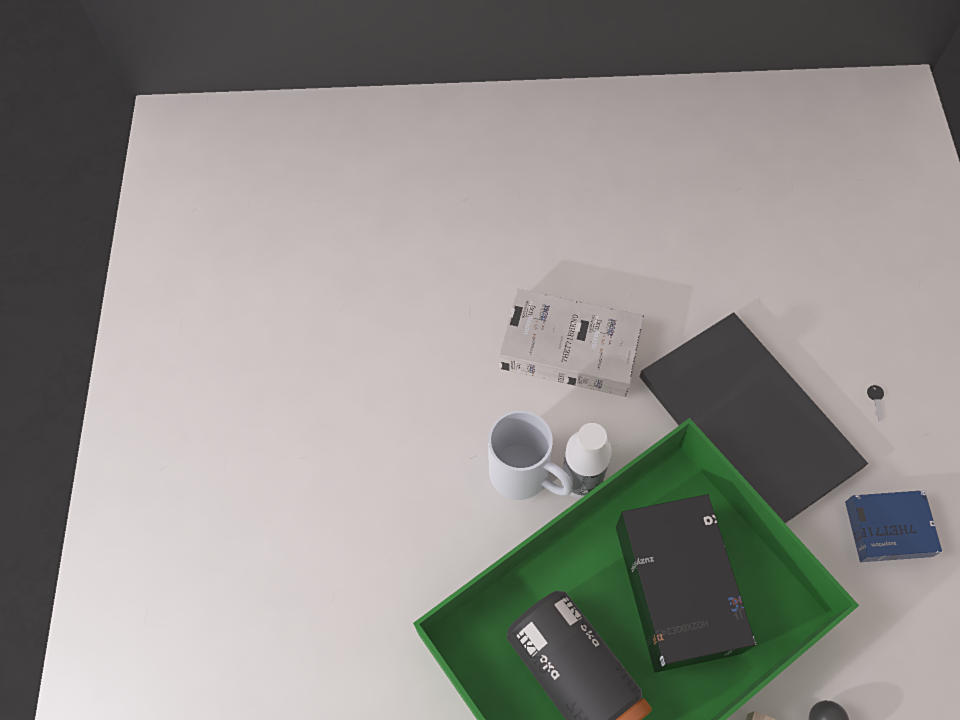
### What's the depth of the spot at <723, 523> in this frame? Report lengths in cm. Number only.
107.4

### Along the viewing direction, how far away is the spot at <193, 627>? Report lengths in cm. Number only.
103.8

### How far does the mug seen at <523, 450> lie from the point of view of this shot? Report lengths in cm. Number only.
111.6

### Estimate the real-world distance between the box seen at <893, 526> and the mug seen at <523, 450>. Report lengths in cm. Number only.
42.4

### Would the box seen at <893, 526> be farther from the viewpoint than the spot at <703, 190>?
No.

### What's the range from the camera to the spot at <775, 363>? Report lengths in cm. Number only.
114.1

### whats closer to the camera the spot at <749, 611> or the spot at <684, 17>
spot at <749, 611>

